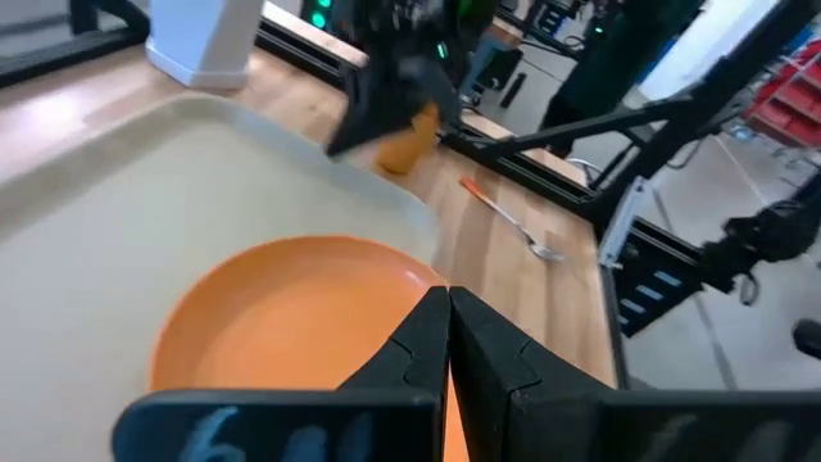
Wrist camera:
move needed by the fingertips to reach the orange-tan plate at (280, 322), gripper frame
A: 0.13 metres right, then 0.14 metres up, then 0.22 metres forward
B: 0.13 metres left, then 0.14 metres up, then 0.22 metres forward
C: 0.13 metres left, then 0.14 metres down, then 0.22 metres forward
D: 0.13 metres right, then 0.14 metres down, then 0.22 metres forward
C: 0.13 metres left, then 0.14 metres down, then 0.22 metres forward
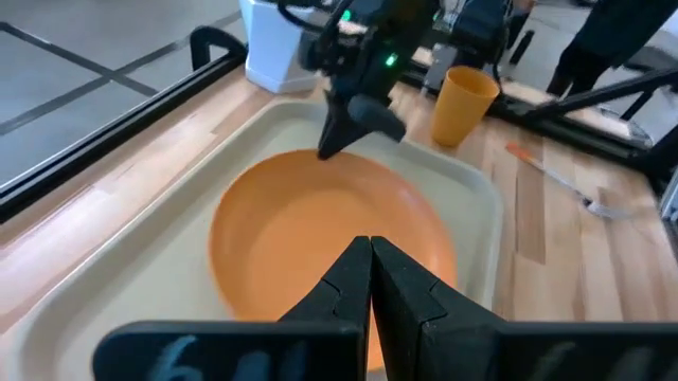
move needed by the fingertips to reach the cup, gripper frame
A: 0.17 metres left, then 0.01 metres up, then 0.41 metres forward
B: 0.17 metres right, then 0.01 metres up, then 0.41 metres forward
B: 0.17 metres right, then 0.01 metres up, then 0.41 metres forward
